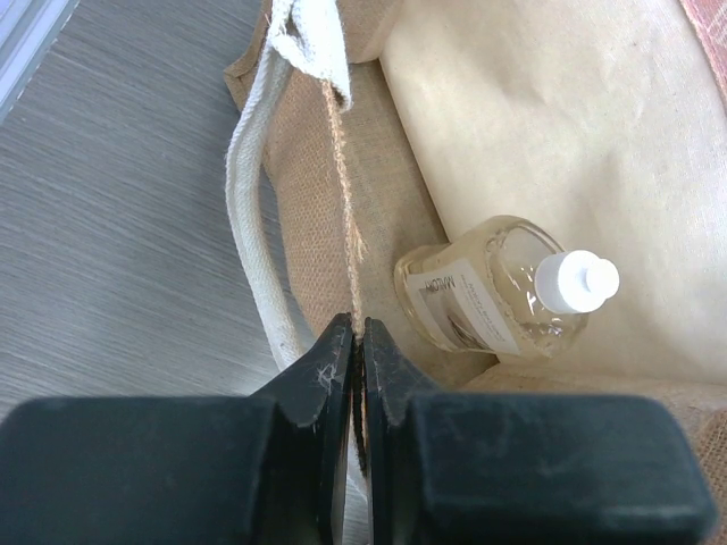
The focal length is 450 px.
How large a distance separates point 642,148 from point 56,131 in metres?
0.391

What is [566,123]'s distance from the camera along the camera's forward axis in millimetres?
283

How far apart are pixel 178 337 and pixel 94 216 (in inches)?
4.22

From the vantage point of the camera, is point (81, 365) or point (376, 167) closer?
point (81, 365)

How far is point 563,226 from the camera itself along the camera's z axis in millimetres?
295

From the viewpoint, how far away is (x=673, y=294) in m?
0.251

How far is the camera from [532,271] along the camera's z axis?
229 millimetres

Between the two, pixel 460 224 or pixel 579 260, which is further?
pixel 460 224

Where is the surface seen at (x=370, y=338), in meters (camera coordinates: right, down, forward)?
(0.002, 0.016, 0.115)

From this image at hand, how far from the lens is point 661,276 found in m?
0.254

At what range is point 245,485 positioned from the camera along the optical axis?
37 millimetres

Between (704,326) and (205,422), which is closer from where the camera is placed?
(205,422)

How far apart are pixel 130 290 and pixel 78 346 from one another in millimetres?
51

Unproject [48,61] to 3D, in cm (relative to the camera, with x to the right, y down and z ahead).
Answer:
(-23.2, -15.6, 32.4)

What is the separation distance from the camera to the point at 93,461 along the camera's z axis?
3.1 centimetres

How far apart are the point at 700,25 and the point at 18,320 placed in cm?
44.6

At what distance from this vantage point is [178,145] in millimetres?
342
